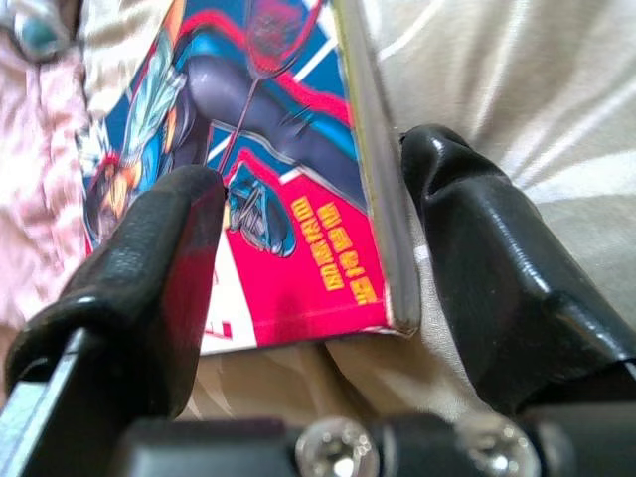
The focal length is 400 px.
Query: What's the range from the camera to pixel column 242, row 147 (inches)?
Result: 5.5 in
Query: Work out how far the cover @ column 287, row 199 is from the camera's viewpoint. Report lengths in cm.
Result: 12.2 cm
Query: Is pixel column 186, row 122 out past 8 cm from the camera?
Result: yes
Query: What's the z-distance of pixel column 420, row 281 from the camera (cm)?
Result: 9.8 cm
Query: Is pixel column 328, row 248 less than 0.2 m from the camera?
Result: yes
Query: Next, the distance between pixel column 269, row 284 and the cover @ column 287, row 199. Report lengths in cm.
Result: 2.8 cm
